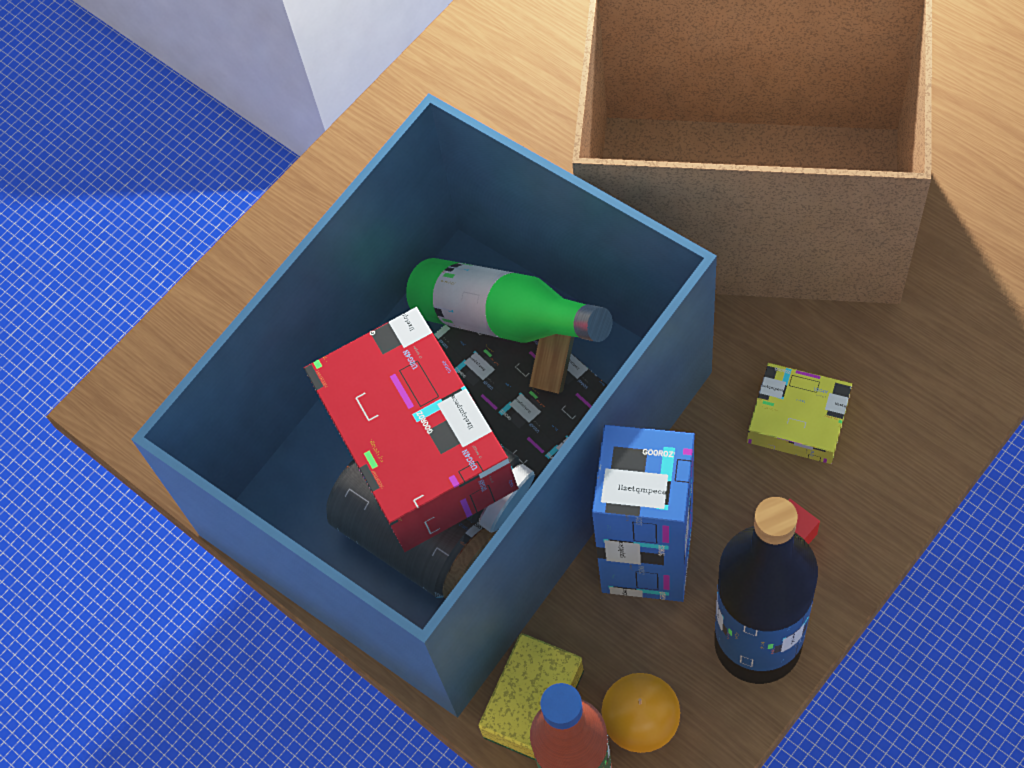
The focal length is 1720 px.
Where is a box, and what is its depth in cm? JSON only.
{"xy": [412, 429], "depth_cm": 138.3}
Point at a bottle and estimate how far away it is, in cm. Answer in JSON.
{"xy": [568, 731], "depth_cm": 126.9}
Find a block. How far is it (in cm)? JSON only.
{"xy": [552, 363], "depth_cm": 156.6}
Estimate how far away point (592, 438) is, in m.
1.386
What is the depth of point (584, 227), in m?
1.511
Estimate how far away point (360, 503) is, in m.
1.497
